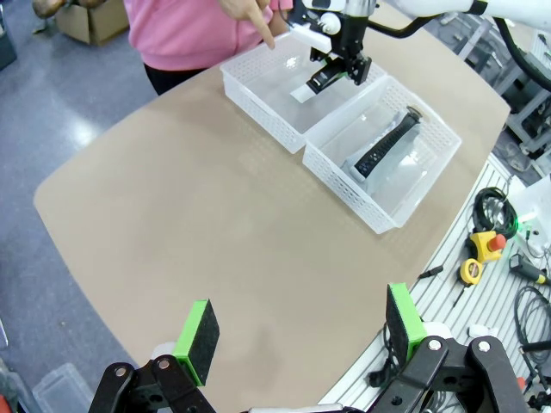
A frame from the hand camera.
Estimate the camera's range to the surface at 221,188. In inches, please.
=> 20.6
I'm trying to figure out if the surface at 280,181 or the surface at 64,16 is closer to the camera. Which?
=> surface at 280,181
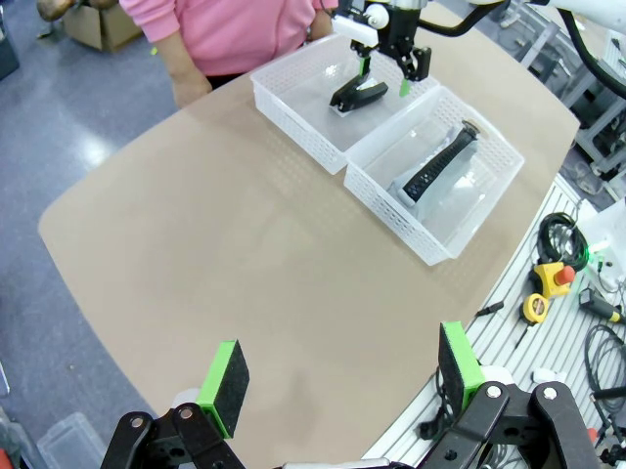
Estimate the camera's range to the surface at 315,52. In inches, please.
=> 23.8
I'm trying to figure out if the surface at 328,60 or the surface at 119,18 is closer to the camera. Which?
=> surface at 328,60
